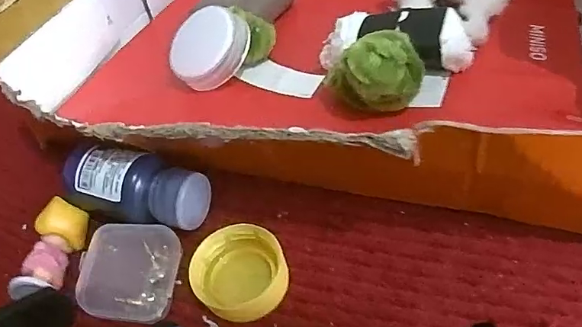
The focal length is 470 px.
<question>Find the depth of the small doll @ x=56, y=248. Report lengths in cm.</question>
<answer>15.3 cm</answer>
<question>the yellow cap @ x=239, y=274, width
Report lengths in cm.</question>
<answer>3.1 cm</answer>
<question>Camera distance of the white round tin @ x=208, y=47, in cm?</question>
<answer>19.6 cm</answer>
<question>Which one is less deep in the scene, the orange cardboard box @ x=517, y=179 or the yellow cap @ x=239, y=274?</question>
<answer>The orange cardboard box</answer>
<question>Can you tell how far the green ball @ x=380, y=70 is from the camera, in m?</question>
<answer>0.163 m</answer>
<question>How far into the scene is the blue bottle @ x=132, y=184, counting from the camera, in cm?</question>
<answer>15.4 cm</answer>
